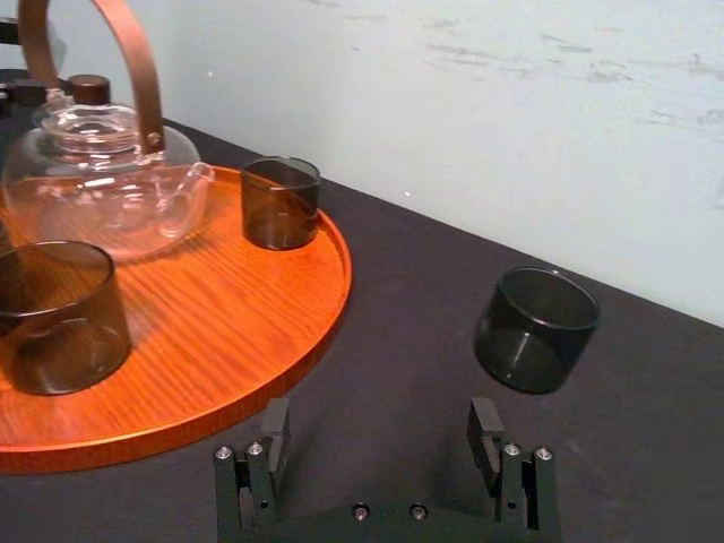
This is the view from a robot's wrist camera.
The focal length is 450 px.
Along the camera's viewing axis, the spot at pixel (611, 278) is 42.8 cm out.
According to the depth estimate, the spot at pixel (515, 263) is 43.0 cm from the camera.
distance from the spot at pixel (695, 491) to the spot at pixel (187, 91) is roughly 66.6 cm
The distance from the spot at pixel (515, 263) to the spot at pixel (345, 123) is 24.1 cm.
